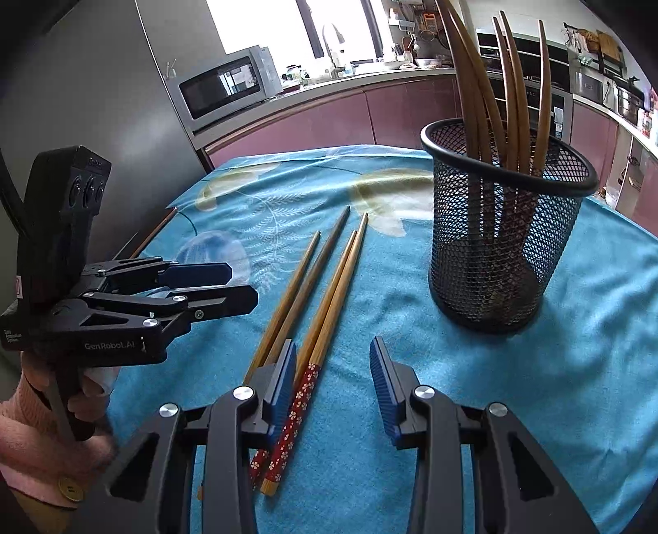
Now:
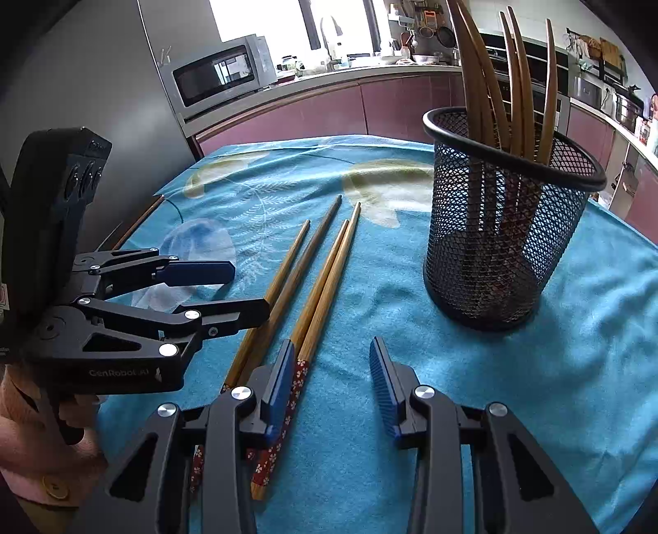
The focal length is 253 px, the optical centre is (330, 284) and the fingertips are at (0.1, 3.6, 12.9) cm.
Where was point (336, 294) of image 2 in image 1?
[345, 301]
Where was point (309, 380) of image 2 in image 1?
[320, 383]
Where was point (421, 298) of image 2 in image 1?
[426, 304]
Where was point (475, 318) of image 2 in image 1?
[478, 322]
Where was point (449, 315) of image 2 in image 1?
[453, 319]
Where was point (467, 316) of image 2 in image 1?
[470, 319]
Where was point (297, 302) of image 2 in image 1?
[309, 310]
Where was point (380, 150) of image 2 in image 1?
[386, 159]
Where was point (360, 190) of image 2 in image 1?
[368, 201]
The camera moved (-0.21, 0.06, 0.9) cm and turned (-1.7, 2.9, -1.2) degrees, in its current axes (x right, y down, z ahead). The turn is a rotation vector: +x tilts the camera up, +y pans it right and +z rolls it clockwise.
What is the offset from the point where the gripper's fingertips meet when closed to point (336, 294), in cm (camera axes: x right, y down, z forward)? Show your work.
Same point in image 1: (345, 301)
Lens distortion: small
Corrected for the turn = (345, 301) rotated by (1.7, -2.9, 1.2) degrees = (332, 294)
Parallax in x = 332 - 336 = -4 px, too small to triangulate
Depth by eye ≈ 15.8 cm
Right of the camera = (x - centre x) · depth / focal length = (336 - 330) · 15.8 / 253 = 0.4 cm
Down from the camera = (y - centre y) · depth / focal length = (294 - 284) · 15.8 / 253 = 0.6 cm
Offset = (right, down, depth) - fingertips = (0.4, 0.6, 15.8) - (0.1, 3.6, 12.9) = (0.3, -3.0, 2.9) cm
Would closing now pinch that exact spot? no
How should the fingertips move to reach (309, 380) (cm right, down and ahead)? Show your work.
Same point in image 1: (320, 383)
Lens distortion: small
Corrected for the turn = (320, 383) rotated by (1.7, -2.9, 1.2) degrees = (305, 374)
Parallax in y = 374 - 380 = -6 px, too small to triangulate
Depth by eye ≈ 12.4 cm
Right of the camera ≈ -1.1 cm
Down from the camera ≈ 5.0 cm
Offset = (right, down, depth) - fingertips = (-1.1, 5.0, 12.4) - (0.1, 3.6, 12.9) = (-1.2, 1.4, -0.5) cm
Would closing now pinch that exact spot? maybe
